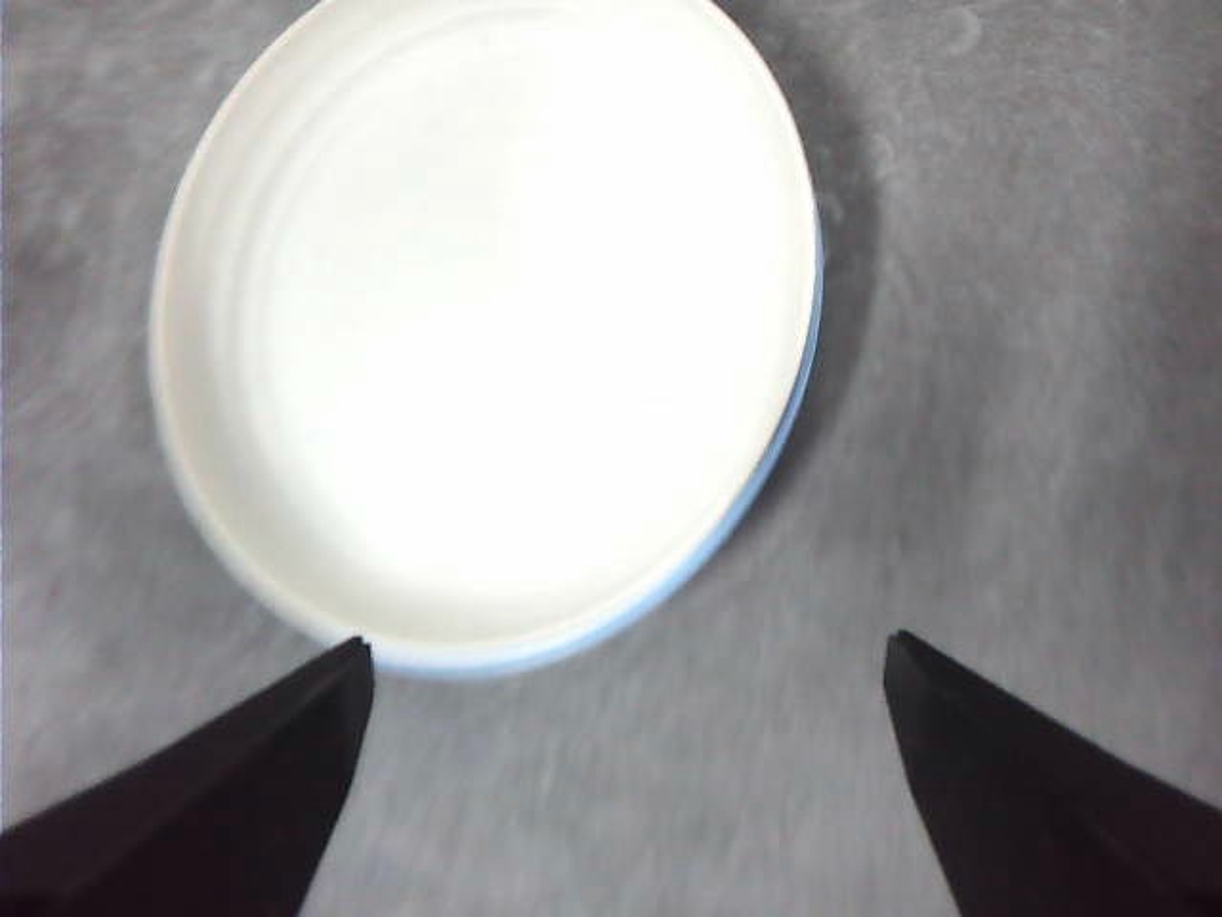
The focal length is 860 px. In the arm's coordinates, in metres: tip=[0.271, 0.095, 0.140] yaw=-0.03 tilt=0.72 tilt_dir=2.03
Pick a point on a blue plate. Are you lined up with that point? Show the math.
Blue plate: at (659, 440)
Going straight down, the gripper lands at: (792, 671)
Gap right in the image ≈ -0.033 m
Gap up in the image ≈ 0.063 m
Image right, in the arm's axes = (cos(yaw), sin(yaw)) = (cos(-0.03), sin(-0.03)) = (1.000, -0.030)
Image up, in the arm's axes = (-sin(yaw), cos(yaw)) = (0.030, 1.000)
Move = gap right × image right + gap up × image up = -0.033 × (1.000, -0.030) + 0.063 × (0.030, 1.000) = (-0.031, 0.064) m
Target = tip + move = (0.271, 0.095) + (-0.031, 0.064) = (0.240, 0.159) m
Length of the move = √((-0.031)² + 0.064²) = 0.071 m
Lined up (within 0.02 m)? 0.071 ≥ 0.02, so no
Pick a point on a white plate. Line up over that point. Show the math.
White plate: at (497, 306)
Going straight down, the gripper lands at: (792, 671)
Gap right in the image ≈ -0.084 m
Gap up in the image ≈ 0.110 m
Image right, in the arm's axes = (cos(yaw), sin(yaw)) = (cos(-0.03), sin(-0.03)) = (1.000, -0.030)
Image up, in the arm's axes = (-sin(yaw), cos(yaw)) = (0.030, 1.000)
Move = gap right × image right + gap up × image up = -0.084 × (1.000, -0.030) + 0.110 × (0.030, 1.000) = (-0.081, 0.113) m
Target = tip + move = (0.271, 0.095) + (-0.081, 0.113) = (0.190, 0.208) m
Length of the move = √((-0.081)² + 0.113²) = 0.139 m
Lined up before the move (within 0.02 m)? 0.139 ≥ 0.02, so no
